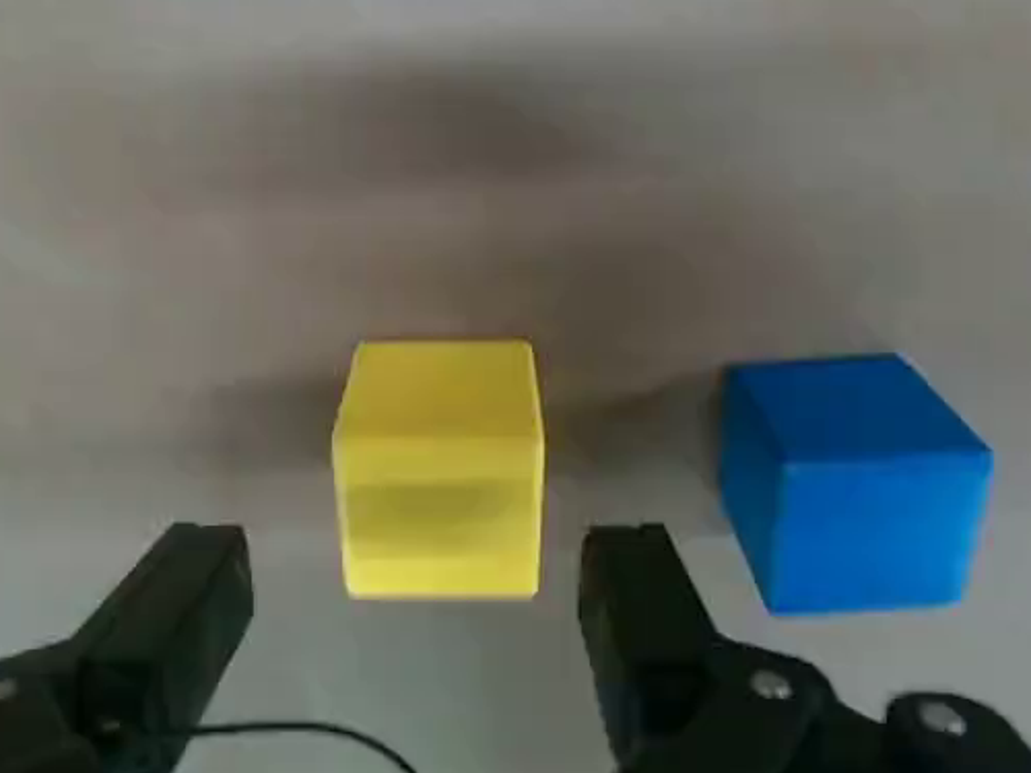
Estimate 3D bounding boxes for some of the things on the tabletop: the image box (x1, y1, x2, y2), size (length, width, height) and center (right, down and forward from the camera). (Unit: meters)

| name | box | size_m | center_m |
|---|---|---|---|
| yellow cube | [332, 340, 544, 598] | [0.048, 0.047, 0.049] | [-0.019, 0.017, 0.213] |
| blue cube | [720, 355, 992, 614] | [0.050, 0.047, 0.050] | [0.084, 0.022, 0.221] |

